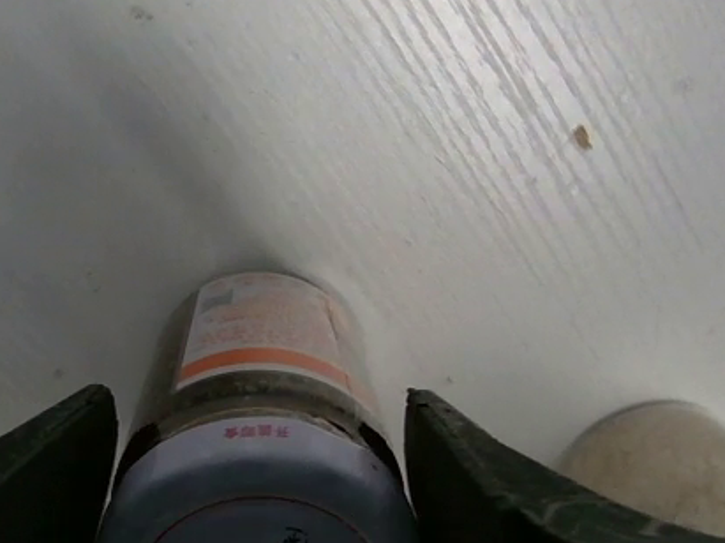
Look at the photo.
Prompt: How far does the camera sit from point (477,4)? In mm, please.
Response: It's 185 millimetres away.

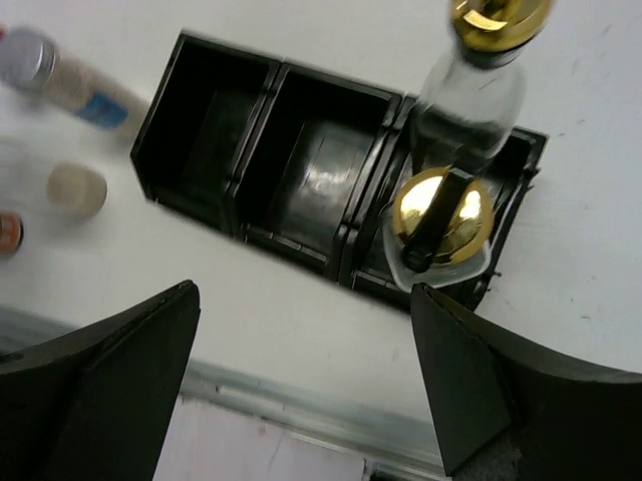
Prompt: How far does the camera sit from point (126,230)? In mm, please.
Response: It's 485 millimetres away.

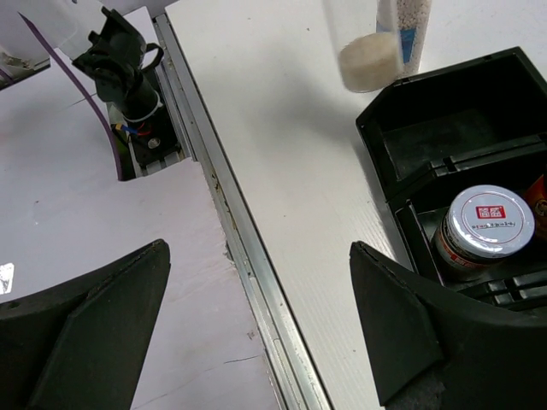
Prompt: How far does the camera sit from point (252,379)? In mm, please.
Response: It's 340 millimetres away.

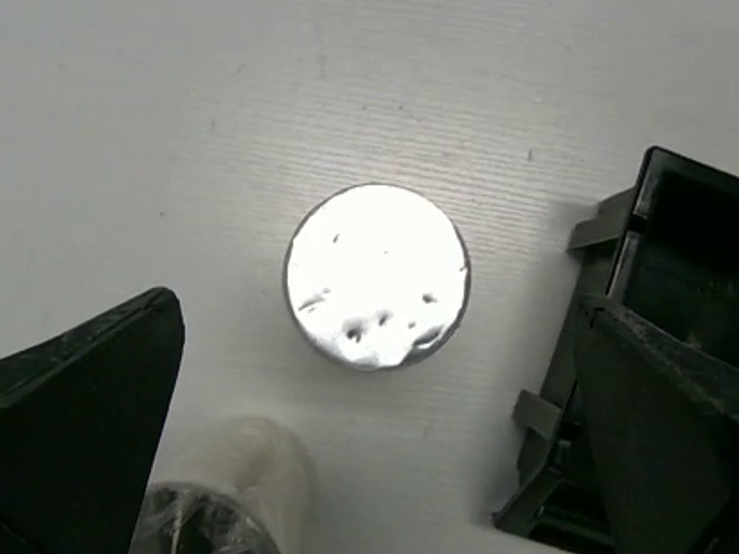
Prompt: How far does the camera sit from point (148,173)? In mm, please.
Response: It's 362 millimetres away.

